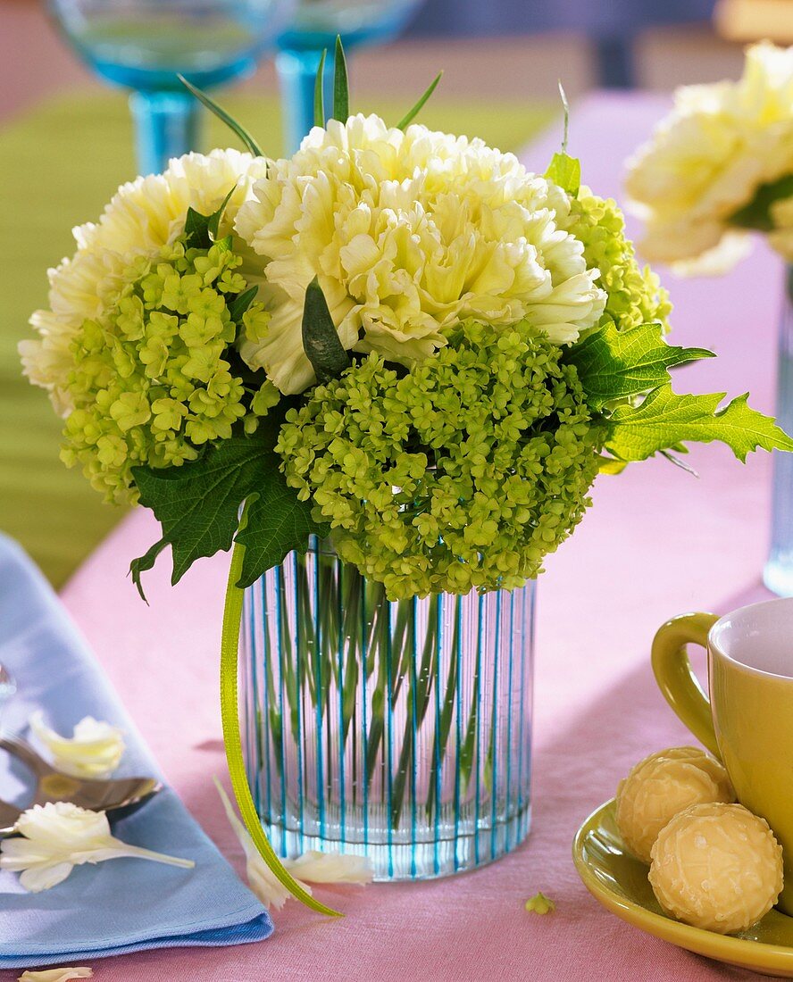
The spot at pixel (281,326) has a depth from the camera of 490 mm.
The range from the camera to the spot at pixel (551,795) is 586 mm.
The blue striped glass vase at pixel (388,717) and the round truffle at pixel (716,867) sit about 95 mm from each other.
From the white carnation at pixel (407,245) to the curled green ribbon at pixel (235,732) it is 127 mm.
